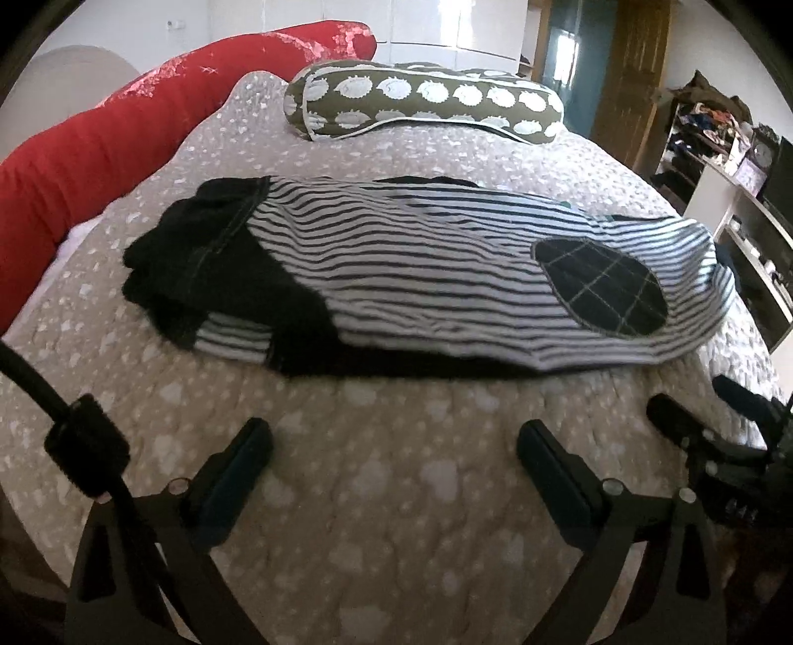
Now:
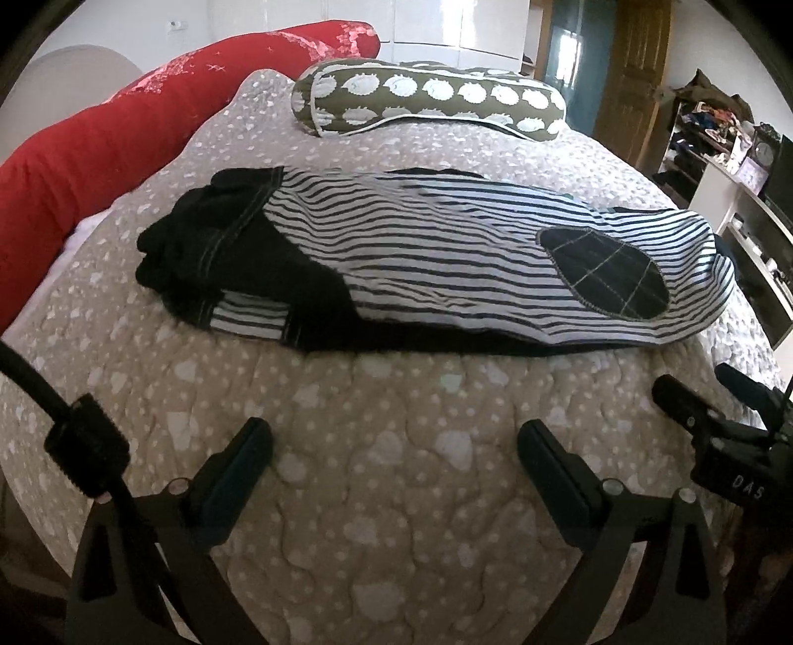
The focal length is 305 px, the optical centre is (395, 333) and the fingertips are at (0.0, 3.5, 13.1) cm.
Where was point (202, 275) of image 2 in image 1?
[185, 292]
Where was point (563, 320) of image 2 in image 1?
[556, 342]
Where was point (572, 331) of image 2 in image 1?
[564, 354]
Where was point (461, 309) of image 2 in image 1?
[448, 334]
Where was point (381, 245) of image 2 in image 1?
[367, 263]
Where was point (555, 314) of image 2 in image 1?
[548, 335]
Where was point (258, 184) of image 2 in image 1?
[244, 195]
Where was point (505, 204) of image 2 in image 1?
[499, 214]
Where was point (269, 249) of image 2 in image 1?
[253, 266]
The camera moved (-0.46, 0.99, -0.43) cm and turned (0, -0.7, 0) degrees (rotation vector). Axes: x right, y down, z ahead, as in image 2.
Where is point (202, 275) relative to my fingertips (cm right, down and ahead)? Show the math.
Same point in image 1: (185, 292)
Lens distortion: too large to triangulate
Estimated depth: about 12.5 cm
Right of the camera: about -9.4 cm
Down from the camera: about -2.9 cm
From the fingertips = (right, down, depth) - fingertips = (-9.4, -2.9, 12.5) - (0.0, 3.5, 13.1) = (-9.4, -6.4, -0.6) cm
Would the fingertips close on that exact spot? no
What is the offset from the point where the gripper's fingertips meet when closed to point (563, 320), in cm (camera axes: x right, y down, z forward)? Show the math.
Same point in image 1: (556, 342)
Lens distortion: too large to triangulate
Estimated depth: about 13.2 cm
Right of the camera: about 8.1 cm
Down from the camera: about -0.6 cm
From the fingertips = (right, down, depth) - fingertips = (8.1, -0.6, 13.2) - (0.0, 3.5, 13.1) = (8.1, -4.1, 0.1) cm
Would the fingertips close on that exact spot? no
